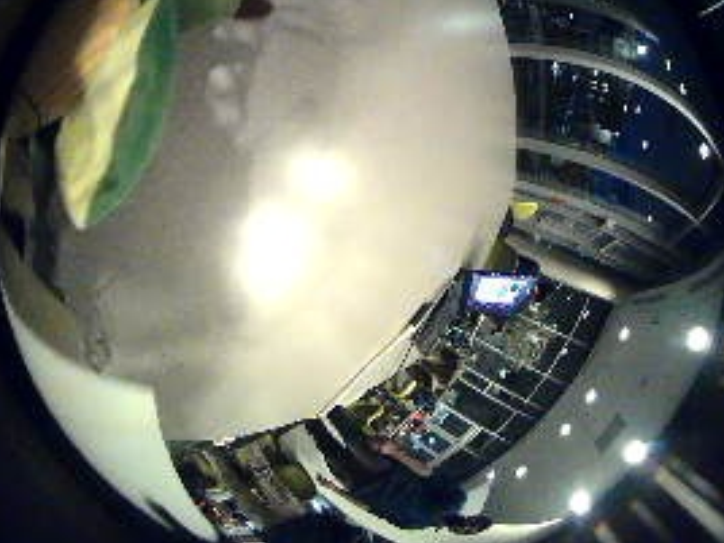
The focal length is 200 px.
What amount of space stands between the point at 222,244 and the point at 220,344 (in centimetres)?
8.8

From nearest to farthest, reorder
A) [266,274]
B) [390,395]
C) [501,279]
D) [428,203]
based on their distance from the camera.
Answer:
[266,274]
[428,203]
[501,279]
[390,395]

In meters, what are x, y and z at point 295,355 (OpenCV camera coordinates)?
(-0.070, 0.094, 0.216)

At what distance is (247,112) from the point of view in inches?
2.96

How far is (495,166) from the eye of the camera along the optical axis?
0.443 meters

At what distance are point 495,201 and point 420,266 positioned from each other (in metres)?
0.505

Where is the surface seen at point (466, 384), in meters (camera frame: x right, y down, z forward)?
(2.929, 3.468, 5.349)

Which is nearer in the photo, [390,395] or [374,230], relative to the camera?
[374,230]

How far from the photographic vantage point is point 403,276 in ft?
1.006

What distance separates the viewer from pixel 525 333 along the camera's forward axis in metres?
4.502

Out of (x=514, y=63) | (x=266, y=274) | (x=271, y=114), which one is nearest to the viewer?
(x=271, y=114)

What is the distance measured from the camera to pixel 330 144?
0.392ft

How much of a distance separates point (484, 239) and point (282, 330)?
76.0 centimetres

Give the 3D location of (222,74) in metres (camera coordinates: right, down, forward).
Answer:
(-0.071, -0.090, 0.054)

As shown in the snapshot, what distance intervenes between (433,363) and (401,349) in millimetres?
1241

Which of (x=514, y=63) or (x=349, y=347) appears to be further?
(x=514, y=63)

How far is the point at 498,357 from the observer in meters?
4.850

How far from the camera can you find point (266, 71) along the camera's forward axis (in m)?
0.066

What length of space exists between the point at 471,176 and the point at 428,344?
559mm

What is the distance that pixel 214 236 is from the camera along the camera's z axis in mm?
102

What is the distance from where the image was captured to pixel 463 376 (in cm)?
548.1

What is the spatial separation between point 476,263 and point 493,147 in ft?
1.628

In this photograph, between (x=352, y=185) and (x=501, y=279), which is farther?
(x=501, y=279)
